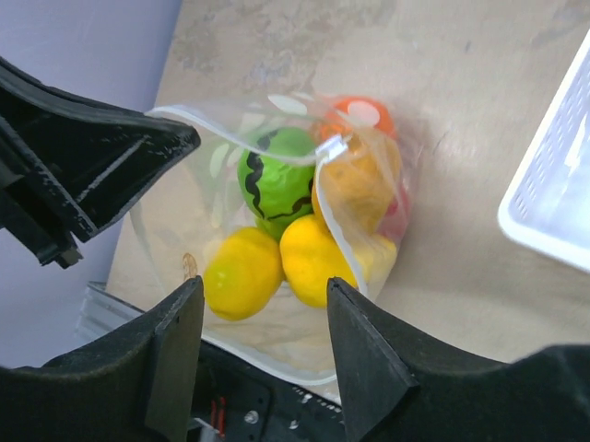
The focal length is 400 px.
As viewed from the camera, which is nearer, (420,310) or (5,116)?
(5,116)

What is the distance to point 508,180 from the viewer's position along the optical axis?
1.174 feet

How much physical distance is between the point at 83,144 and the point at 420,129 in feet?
1.059

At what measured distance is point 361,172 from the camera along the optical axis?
10.32 inches

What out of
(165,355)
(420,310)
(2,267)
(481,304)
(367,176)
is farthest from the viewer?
(2,267)

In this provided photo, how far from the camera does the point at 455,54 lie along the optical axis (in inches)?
15.90

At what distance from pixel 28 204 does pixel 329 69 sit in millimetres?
389

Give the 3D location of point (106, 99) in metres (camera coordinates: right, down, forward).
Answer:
(-0.300, -0.193, 0.617)

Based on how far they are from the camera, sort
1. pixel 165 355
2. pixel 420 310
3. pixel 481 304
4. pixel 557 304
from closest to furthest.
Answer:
pixel 165 355
pixel 557 304
pixel 481 304
pixel 420 310

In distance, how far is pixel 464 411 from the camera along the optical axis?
50 mm

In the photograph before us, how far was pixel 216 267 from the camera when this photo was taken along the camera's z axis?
10.54 inches

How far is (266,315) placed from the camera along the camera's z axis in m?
0.457

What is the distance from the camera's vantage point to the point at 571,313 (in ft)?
1.040

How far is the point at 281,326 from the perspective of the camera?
446 mm

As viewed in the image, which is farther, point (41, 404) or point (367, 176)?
point (367, 176)

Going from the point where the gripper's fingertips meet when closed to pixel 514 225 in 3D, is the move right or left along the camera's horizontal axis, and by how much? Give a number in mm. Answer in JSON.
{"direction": "right", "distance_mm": 156}

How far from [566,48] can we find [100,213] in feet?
1.289

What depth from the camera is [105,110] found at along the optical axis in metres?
0.191

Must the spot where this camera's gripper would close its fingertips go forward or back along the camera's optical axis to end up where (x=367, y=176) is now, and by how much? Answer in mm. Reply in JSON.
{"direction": "forward", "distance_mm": 120}

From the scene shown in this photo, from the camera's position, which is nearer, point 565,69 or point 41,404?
point 41,404

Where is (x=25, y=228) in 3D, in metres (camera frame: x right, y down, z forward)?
(-0.114, 0.003, 0.161)

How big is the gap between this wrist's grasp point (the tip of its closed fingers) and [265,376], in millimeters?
325

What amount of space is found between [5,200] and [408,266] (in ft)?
1.079

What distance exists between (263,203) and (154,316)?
0.674ft

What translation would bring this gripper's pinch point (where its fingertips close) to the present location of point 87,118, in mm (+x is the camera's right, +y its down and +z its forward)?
(-82, -74, 26)

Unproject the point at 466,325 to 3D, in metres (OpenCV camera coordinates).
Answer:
(0.147, 0.090, 0.353)

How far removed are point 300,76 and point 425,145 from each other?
0.188 metres
